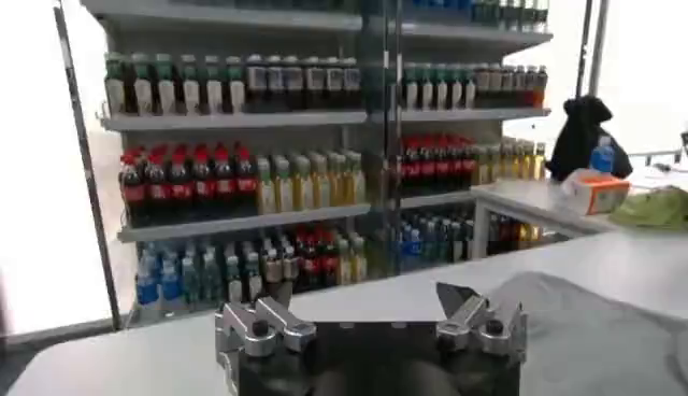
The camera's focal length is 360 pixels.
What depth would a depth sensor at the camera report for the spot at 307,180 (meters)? 1.32 metres
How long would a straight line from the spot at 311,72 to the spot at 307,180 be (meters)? 0.39 metres
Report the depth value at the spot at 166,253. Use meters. 1.32 metres
